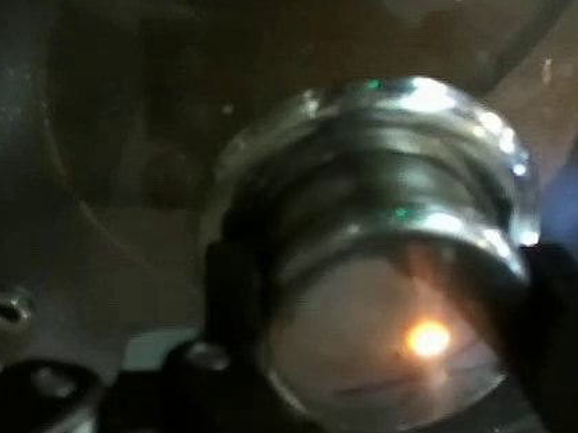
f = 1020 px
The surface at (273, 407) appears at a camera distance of 11 cm.
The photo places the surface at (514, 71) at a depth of 18 cm.
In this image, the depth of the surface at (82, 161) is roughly 18 cm.
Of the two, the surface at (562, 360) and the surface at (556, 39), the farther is the surface at (556, 39).
